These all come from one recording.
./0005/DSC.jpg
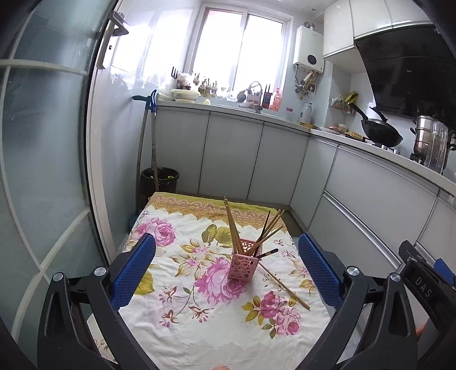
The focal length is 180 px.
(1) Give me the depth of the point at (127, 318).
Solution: 25.2 cm
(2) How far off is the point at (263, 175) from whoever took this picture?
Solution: 139.0 cm
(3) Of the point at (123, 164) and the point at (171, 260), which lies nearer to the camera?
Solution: the point at (171, 260)
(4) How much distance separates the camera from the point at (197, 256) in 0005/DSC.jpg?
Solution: 50.7 cm
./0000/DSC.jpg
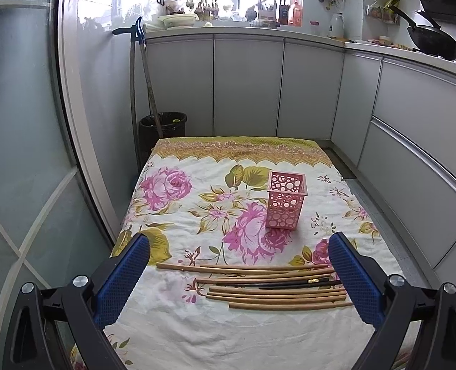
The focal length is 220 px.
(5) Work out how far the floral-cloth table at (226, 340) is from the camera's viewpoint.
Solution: 26.5 cm
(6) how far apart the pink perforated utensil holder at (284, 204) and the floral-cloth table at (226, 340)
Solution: 27.3 cm
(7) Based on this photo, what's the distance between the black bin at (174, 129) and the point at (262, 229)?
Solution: 75.3 cm
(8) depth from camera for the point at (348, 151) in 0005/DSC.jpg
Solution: 82.4 cm
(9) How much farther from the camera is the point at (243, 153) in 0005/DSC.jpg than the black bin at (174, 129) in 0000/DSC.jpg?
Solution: 28.0 cm
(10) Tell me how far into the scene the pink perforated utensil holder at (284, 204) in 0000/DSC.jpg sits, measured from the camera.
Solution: 42.2 cm
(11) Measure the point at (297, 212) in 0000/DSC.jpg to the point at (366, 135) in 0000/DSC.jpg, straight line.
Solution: 87.1 cm
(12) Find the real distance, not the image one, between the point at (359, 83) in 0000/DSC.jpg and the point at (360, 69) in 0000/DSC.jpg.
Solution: 8.5 cm
